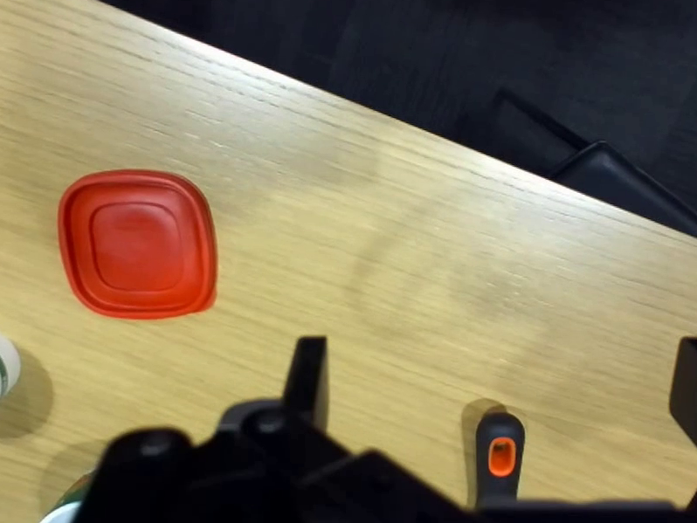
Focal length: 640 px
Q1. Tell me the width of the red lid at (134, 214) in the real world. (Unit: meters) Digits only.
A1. 0.116

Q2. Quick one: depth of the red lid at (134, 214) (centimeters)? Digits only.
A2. 47.7

